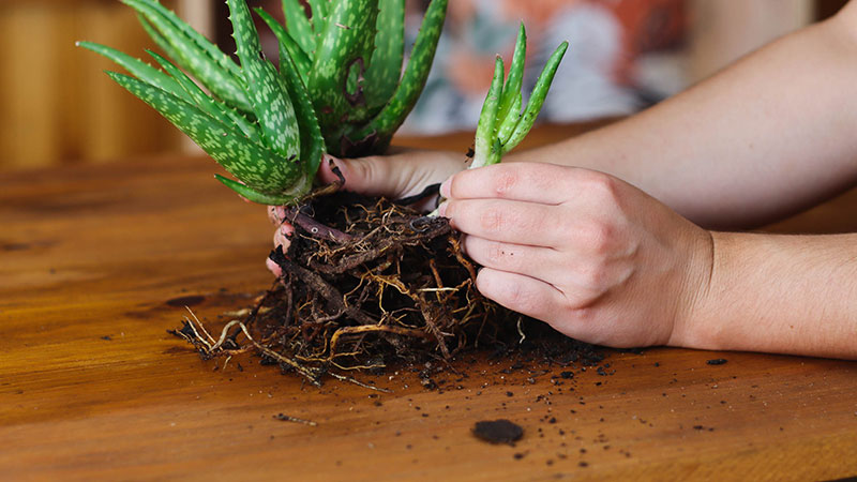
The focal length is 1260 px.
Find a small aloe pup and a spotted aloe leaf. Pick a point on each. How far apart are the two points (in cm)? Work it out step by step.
Small aloe pup: pixel (509, 105), depth ≈ 60.8 cm
Spotted aloe leaf: pixel (222, 140), depth ≈ 57.6 cm
Offset in the image plane ≈ 13.5 cm
Depth offset = 60.8 - 57.6 = 3.2 cm
Straight-line distance = √(offset in the image plane² + depth offset²) = √(13.5² + 3.2²) = 13.9 cm
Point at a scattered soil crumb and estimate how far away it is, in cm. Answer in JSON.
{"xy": [498, 431], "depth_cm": 52.1}
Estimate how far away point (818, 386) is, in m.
0.562
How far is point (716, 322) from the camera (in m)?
0.600
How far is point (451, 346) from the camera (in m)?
0.616
